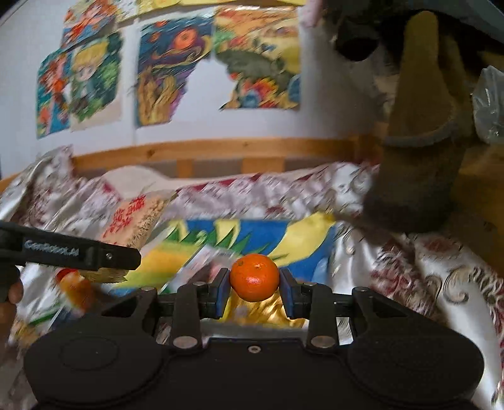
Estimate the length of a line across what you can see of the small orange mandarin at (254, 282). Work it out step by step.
Real size ~ 2.8 cm
Endpoints: (254, 253), (254, 302)
Size in the image = 302 - 253 = 49 px
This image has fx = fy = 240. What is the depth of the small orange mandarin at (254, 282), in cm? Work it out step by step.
Depth = focal length * real size / size in the image = 240 * 2.8 / 49 = 13.7 cm
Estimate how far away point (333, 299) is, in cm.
8.2
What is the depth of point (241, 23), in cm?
55.6
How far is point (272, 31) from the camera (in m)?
0.566
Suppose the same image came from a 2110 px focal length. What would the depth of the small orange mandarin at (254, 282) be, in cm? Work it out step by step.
Depth = focal length * real size / size in the image = 2110 * 2.8 / 49 = 120.6 cm
